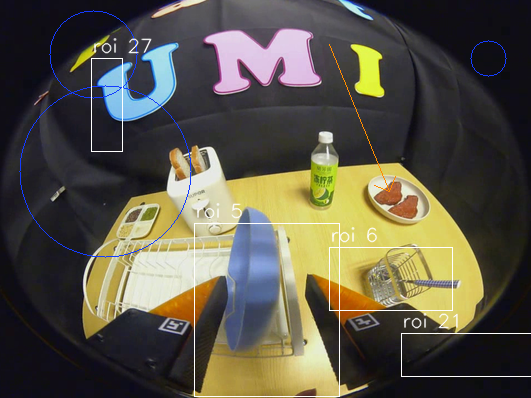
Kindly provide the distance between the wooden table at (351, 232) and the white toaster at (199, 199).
13.0in
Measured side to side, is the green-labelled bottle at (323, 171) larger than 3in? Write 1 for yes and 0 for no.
0
